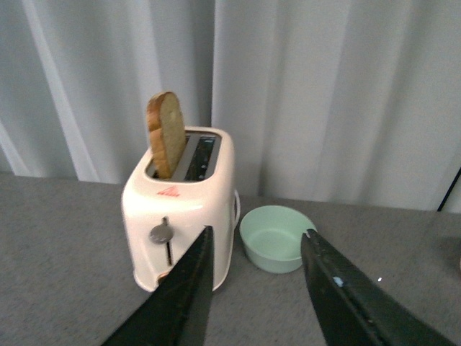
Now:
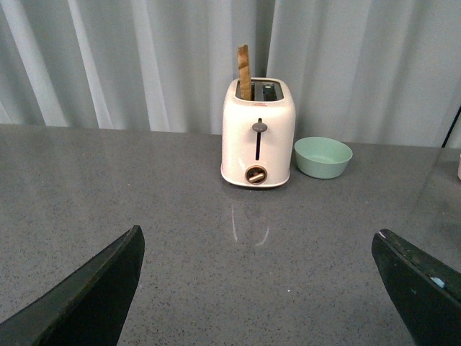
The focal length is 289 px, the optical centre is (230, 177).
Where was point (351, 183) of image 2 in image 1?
hidden
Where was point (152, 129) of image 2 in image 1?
[79, 178]
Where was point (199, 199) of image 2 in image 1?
[93, 313]
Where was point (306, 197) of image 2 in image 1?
[247, 310]
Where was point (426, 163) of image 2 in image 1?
[418, 240]
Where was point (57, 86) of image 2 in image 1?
out of view
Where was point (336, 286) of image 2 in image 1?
out of view
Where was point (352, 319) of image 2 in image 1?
out of view
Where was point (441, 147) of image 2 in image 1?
[439, 211]
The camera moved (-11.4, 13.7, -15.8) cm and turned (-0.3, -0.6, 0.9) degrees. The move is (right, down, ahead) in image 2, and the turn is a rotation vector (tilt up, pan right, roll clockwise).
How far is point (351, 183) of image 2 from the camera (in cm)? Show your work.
Same point in image 1: hidden, so can't triangulate
Depth ≈ 58.5 cm
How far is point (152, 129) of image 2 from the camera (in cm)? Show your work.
Same point in image 1: (79, 178)
Lens distortion: small
Without the rotation = (79, 178) rotated by (0.3, 0.6, -0.9) degrees = (83, 179)
Parallax in x = 83 − 152 = -69 px
Pixels from centre = 83 − 230 = -147 px
Depth = (focal length × move right − pixels from centre × move ahead) ÷ parallax = (289 × (-11.4) − (-147) × (-15.8)) ÷ (-69) = (-3294.6 − 2322.6) ÷ (-69) = -5617.2 ÷ (-69) = 81.4 cm
